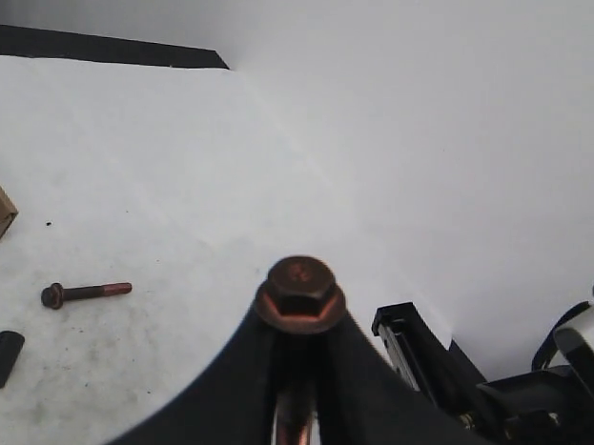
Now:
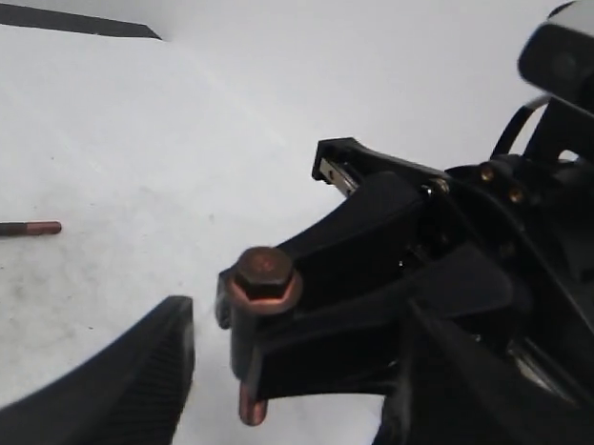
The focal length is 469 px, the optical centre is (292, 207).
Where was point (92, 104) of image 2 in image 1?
[163, 148]
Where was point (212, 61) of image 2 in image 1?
[272, 95]
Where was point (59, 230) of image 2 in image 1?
[129, 290]
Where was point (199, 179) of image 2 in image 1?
[250, 228]
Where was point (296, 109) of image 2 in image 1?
[347, 153]
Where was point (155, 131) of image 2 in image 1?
[215, 176]
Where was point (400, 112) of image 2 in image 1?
[449, 175]
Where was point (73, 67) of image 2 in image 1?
[148, 106]
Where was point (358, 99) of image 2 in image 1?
[410, 155]
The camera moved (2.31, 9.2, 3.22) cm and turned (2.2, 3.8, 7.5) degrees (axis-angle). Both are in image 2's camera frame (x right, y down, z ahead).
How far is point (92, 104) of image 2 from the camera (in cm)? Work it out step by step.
Match in image 1: (163, 148)
Lens distortion: small
With the camera's turn undone = (163, 148) rotated by (-2.2, -3.8, -7.5) degrees = (124, 185)
Disparity in y = 185 - 104 = 81 px
Pixels from centre = 185 - 207 = -22 px
Depth = (focal length * move down - pixels from centre * move ahead) / disparity = (469 * 9.2 - (-22) * 3.22) / 81 = (4314.8 - (-70.84)) / 81 = 4385.64 / 81 = 54.1 cm
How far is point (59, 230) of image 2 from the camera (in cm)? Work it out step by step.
Match in image 1: (129, 290)
Lens distortion: small
With the camera's turn undone = (129, 290) rotated by (-2.2, -3.8, -7.5) degrees = (106, 334)
Disparity in y = 334 - 230 = 104 px
Pixels from centre = 334 - 207 = 127 px
Depth = (focal length * move down - pixels from centre * move ahead) / disparity = (469 * 9.2 - 127 * 3.22) / 104 = (4314.8 - 408.94) / 104 = 3905.86 / 104 = 37.6 cm
